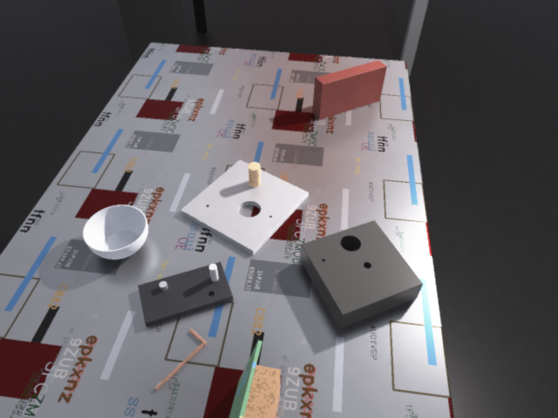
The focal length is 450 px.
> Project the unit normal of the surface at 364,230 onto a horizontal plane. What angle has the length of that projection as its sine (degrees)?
0 deg.
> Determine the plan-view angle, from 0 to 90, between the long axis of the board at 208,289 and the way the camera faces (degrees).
69 deg.
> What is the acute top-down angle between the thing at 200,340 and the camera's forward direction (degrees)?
40 deg.
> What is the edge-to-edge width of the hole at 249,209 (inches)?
1.4 in.
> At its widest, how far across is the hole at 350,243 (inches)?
1.2 in.
